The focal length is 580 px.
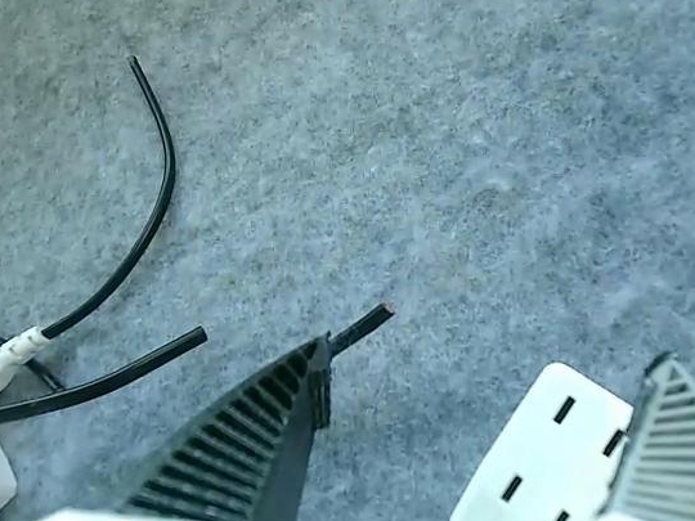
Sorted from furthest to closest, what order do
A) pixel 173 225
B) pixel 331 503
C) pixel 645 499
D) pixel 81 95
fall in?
pixel 81 95 → pixel 173 225 → pixel 331 503 → pixel 645 499

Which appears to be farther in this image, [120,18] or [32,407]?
[120,18]

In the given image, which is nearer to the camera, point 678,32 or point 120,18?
point 678,32

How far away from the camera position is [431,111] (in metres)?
0.186

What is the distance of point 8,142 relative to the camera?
0.246 metres

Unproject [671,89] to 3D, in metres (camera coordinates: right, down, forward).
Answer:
(0.091, -0.048, 0.164)

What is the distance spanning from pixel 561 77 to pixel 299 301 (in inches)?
4.11

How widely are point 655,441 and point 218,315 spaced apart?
0.436 ft

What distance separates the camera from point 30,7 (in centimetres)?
26.9

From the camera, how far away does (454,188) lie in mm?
175

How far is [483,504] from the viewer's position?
0.134 meters

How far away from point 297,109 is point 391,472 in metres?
0.123

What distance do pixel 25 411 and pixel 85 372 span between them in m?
0.029

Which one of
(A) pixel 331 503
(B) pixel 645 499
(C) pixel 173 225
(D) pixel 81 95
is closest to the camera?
(B) pixel 645 499

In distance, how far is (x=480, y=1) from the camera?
19.3 centimetres

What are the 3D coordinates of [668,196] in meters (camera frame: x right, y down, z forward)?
(0.086, -0.017, 0.155)

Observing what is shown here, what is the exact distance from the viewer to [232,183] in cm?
20.3

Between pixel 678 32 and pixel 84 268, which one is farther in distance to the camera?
pixel 84 268

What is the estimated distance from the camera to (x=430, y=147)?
0.182 m

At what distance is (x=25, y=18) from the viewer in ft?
0.878

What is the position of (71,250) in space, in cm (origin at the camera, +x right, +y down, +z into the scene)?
(-10.2, -0.4, 21.7)

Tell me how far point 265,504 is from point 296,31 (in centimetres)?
17.4
